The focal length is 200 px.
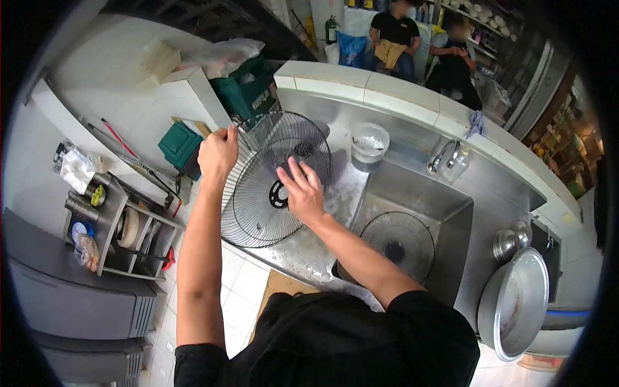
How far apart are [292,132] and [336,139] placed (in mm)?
196

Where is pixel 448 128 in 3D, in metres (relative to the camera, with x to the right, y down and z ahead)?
(0.535, -0.288, 0.562)

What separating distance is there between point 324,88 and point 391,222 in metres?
0.730

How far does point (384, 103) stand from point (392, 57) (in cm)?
141.6

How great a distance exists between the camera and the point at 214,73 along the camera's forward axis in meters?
0.980

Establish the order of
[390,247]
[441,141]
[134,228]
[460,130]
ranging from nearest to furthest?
[460,130]
[441,141]
[390,247]
[134,228]

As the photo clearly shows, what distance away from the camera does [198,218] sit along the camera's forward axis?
32.0 centimetres

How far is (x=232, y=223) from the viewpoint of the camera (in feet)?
2.465

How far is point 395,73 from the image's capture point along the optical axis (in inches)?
58.69

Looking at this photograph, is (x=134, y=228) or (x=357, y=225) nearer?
(x=357, y=225)

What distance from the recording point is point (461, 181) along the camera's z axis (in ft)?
2.225

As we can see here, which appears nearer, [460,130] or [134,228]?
[460,130]

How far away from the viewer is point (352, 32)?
1603mm

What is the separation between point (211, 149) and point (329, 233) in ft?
1.053

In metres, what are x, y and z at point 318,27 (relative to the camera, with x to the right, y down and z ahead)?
(0.171, -2.461, 1.932)

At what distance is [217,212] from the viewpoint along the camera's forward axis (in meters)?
0.351

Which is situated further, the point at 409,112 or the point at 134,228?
the point at 134,228

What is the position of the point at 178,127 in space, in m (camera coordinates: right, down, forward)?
(-1.103, -0.669, 1.359)

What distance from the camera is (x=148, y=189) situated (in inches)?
58.08

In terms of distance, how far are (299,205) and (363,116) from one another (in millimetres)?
601

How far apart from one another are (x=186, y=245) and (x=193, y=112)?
1.433 m

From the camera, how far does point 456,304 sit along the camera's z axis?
0.501 metres

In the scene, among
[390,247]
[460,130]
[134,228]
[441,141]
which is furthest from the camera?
[134,228]
